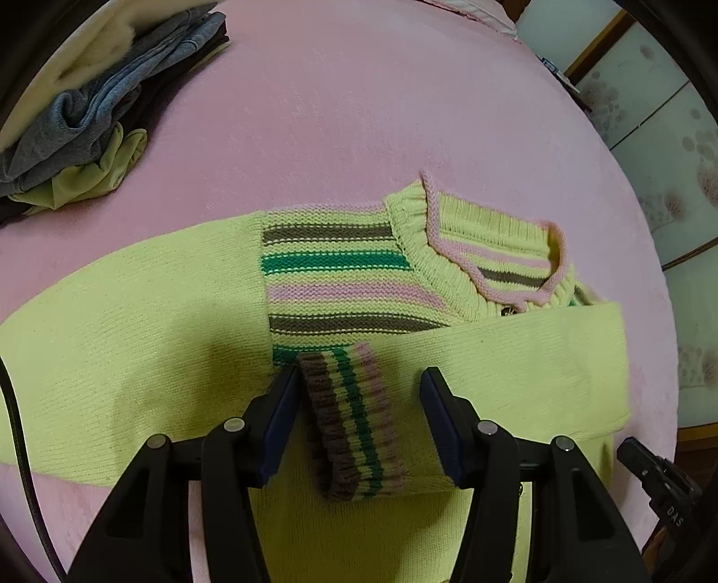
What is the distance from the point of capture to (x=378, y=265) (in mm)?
132

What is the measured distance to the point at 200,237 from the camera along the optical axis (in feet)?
0.377

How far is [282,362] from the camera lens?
0.372ft

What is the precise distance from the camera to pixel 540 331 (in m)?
0.144

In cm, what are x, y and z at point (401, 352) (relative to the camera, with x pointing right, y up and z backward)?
(1.9, -2.1, -12.0)

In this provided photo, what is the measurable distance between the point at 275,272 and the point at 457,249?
0.317ft

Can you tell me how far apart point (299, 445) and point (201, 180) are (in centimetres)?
14.3

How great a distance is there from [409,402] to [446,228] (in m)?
0.096

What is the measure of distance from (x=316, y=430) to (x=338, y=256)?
0.259 ft

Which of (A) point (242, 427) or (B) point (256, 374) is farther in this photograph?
(B) point (256, 374)

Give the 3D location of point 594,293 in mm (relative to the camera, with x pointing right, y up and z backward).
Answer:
(205, 10, -174)

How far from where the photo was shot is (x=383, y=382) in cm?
11.4

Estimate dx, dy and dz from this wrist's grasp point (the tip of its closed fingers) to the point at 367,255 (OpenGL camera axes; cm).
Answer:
(0.5, 5.8, -0.1)

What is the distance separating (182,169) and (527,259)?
0.737 feet

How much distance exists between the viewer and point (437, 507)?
4.12 inches

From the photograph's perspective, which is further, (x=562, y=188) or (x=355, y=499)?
(x=562, y=188)

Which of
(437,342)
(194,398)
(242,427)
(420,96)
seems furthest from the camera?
(420,96)

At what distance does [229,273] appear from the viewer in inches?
4.47

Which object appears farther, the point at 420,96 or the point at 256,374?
the point at 420,96

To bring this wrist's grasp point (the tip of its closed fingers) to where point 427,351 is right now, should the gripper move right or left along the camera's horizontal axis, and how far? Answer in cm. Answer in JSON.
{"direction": "right", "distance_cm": 3.2}

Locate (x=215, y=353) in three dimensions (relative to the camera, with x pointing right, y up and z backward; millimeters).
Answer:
(-59, -20, -104)

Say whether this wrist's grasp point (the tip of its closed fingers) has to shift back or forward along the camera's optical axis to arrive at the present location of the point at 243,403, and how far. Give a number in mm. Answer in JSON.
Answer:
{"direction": "back", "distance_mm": 25}

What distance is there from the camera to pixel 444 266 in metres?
0.141

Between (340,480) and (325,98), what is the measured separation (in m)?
0.236

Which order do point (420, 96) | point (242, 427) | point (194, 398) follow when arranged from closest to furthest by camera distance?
point (242, 427) < point (194, 398) < point (420, 96)

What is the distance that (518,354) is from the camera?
0.447ft

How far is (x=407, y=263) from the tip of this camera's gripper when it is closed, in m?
0.061
